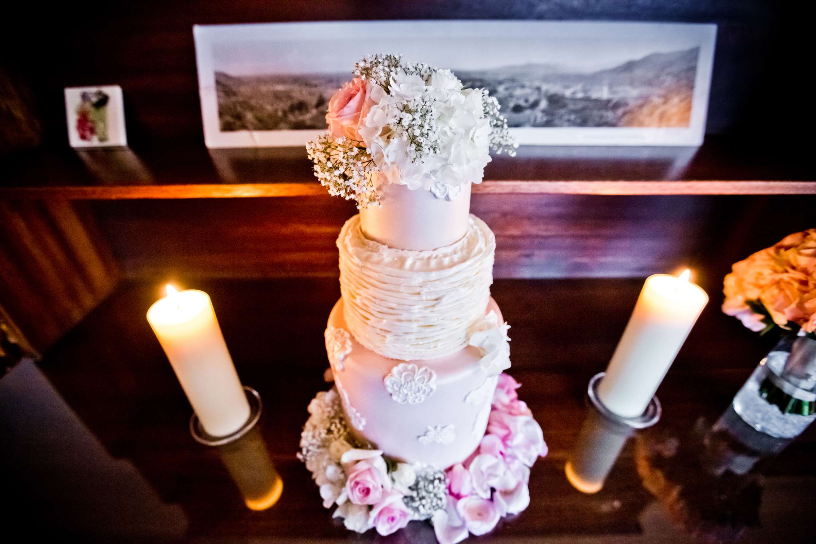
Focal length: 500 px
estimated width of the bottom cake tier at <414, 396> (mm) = 213
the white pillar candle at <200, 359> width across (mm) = 71
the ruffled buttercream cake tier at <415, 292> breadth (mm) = 154
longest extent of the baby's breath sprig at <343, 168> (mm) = 82
